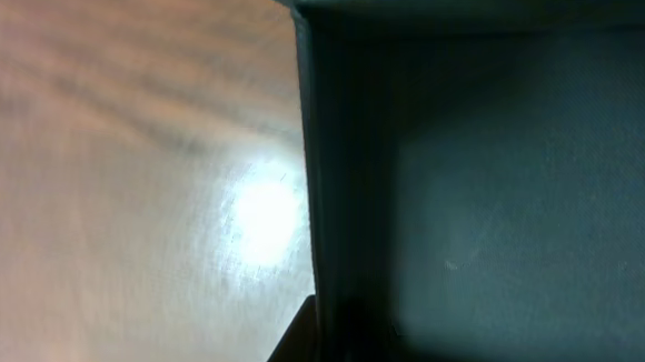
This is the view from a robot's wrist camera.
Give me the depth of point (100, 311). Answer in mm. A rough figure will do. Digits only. 185
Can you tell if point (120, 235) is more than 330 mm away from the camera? no
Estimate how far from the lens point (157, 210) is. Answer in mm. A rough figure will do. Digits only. 160
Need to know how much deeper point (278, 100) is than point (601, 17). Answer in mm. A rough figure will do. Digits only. 34
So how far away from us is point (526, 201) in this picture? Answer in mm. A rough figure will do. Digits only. 125
